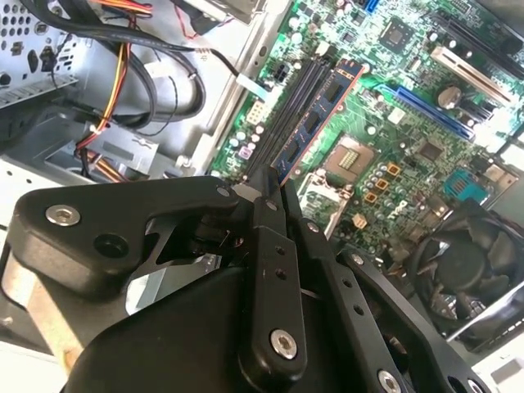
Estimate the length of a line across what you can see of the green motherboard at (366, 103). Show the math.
True size ≈ 25.3 cm
Edges: (268, 54), (516, 178)
Size in pixels = √((516 − 268)² + (178 − 54)²) = 277 px
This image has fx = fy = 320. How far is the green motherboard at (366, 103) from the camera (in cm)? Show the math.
Distance = focal length × true size ÷ size in pixels = 320 × 25.3 ÷ 277 = 29.2 cm
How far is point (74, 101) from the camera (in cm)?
28.9
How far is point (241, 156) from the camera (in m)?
0.316
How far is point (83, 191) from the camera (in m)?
0.078
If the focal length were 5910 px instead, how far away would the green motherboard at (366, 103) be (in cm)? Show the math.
Distance = focal length × true size ÷ size in pixels = 5910 × 25.3 ÷ 277 = 539.8 cm
